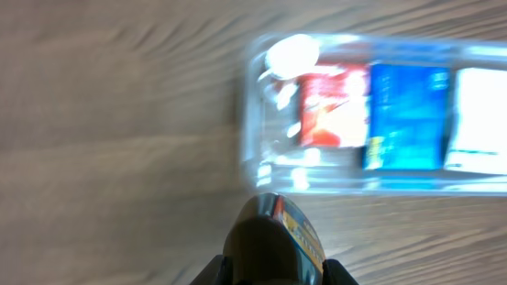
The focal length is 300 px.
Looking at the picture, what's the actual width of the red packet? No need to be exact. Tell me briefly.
roughly 3 inches

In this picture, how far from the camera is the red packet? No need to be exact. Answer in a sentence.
That's 12 inches.

